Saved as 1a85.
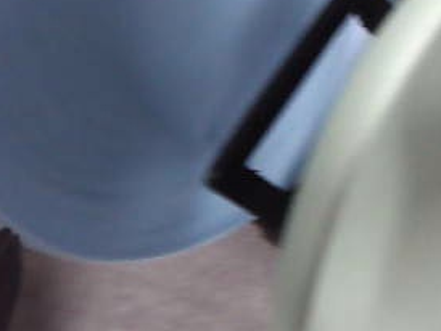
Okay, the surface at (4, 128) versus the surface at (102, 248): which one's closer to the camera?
surface at (4, 128)
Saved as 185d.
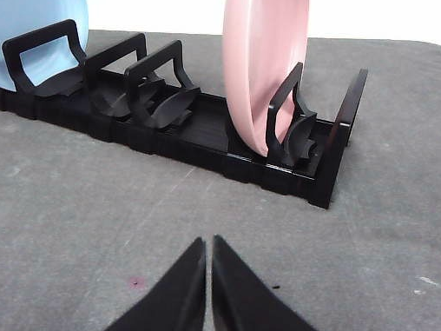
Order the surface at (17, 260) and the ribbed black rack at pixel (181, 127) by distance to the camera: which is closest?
surface at (17, 260)
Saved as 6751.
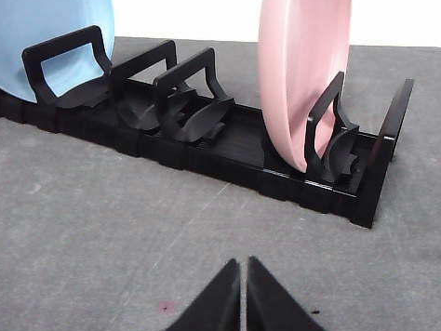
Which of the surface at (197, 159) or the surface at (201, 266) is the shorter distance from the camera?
surface at (201, 266)
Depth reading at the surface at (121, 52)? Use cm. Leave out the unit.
64.5
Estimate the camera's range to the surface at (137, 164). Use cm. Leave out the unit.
38.5
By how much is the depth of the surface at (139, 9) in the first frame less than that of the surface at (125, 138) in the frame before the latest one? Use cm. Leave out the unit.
11.1
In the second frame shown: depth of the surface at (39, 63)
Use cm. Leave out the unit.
44.5
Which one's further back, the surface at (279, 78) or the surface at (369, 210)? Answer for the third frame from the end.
surface at (279, 78)
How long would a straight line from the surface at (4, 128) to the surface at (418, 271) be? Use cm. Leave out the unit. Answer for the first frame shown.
13.8
